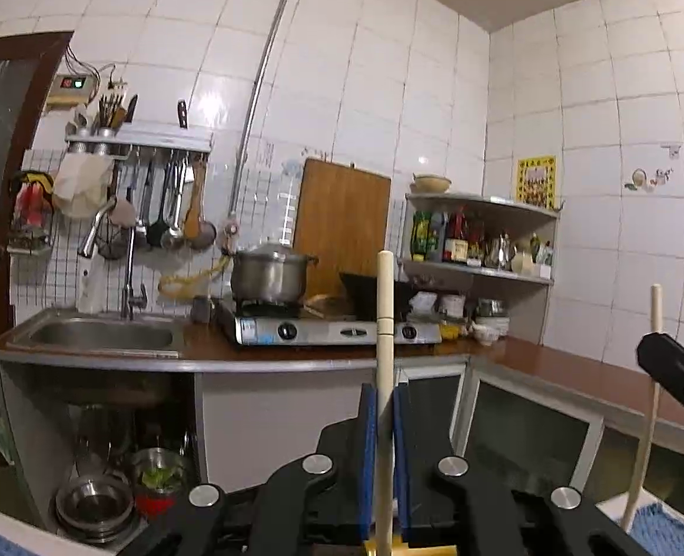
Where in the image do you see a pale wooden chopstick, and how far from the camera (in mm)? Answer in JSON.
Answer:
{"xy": [384, 343], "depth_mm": 120}

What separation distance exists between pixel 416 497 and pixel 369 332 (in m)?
1.050

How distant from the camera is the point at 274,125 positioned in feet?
4.656

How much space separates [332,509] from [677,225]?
5.264ft

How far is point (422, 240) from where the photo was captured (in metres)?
1.704

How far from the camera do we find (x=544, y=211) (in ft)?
4.781

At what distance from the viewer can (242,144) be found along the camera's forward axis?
53.51 inches

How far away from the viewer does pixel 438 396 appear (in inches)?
46.11

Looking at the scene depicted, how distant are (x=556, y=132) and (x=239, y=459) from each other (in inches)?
77.43

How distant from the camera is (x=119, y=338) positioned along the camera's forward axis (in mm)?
873

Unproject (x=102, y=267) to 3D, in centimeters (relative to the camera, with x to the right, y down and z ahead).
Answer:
(-89.0, -5.7, 113.1)

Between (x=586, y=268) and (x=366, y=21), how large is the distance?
1.628m

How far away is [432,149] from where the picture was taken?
1793 mm

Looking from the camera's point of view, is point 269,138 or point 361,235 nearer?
point 269,138

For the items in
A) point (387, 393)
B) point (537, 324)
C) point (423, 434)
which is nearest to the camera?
point (423, 434)

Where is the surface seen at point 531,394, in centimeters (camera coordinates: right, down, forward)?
(57.1, 35.0, 95.6)

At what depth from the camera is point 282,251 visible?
1.117 meters
